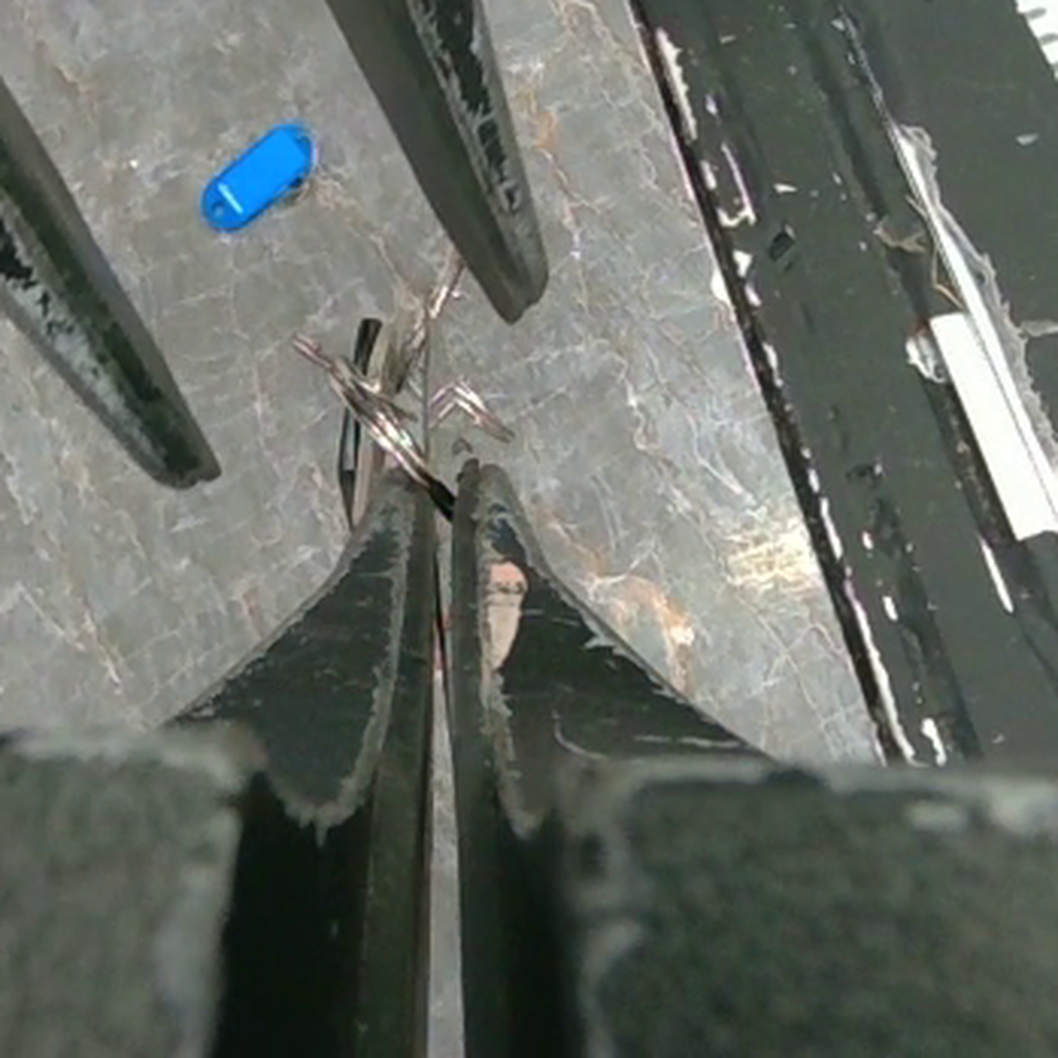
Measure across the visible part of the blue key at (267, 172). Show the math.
Real span ≈ 4.6 cm
Opposite edges: (211, 219), (308, 138)
Span in pixels = sqrt((308 - 211)^2 + (219 - 138)^2) = 126 px
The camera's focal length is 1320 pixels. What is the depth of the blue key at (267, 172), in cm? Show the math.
Distance from the camera = focal length * real span / span in pixels = 1320 * 4.6 / 126 = 48.2 cm
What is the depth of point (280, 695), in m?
0.085
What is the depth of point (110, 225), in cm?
48.6
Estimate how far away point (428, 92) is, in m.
0.114
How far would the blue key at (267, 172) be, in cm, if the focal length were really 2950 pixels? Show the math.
Distance from the camera = focal length * real span / span in pixels = 2950 * 4.6 / 126 = 107.7 cm
